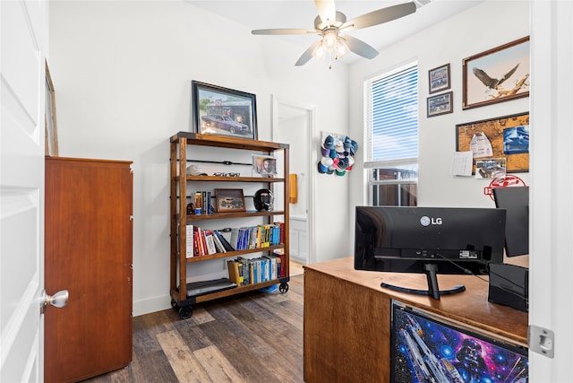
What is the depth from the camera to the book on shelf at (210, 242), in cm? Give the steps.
Opposite edges: (206, 229), (212, 254)
Physical span parallel to the image plane ≈ 25.8 cm
Span in pixels = √((212 − 206)² + (254 − 229)²) = 26 px
Focal length ≈ 290 px
Distance from the camera = focal length × physical span / span in pixels = 290 × 25.8 / 26 = 287.8 cm
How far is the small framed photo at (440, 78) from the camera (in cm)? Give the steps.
Opposite edges: (449, 63), (428, 93)
Physical span parallel to the image plane ≈ 45.1 cm
Span in pixels = √((449 − 428)² + (93 − 63)²) = 37 px
Distance from the camera = focal length × physical span / span in pixels = 290 × 45.1 / 37 = 353.5 cm
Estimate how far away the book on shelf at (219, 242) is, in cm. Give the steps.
Opposite edges: (213, 230), (222, 252)
Physical span parallel to the image plane ≈ 25.3 cm
Span in pixels = √((222 − 213)² + (252 − 230)²) = 24 px
Distance from the camera = focal length × physical span / span in pixels = 290 × 25.3 / 24 = 305.7 cm
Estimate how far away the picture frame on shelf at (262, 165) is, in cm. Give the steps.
Opposite edges: (252, 165), (276, 165)
Physical span parallel to the image plane ≈ 28.1 cm
Span in pixels = 276 − 252 = 24 px
Distance from the camera = focal length × physical span / span in pixels = 290 × 28.1 / 24 = 339.5 cm
